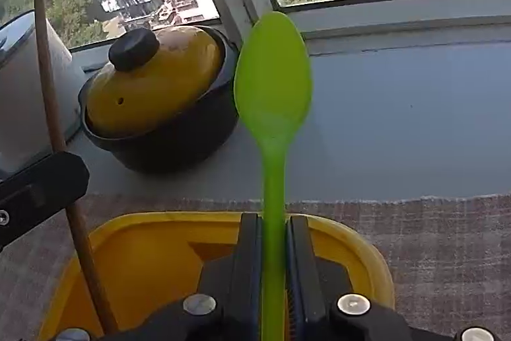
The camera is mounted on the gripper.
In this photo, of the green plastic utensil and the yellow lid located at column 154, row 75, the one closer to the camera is the green plastic utensil.
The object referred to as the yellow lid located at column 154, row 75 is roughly 0.144 m long.
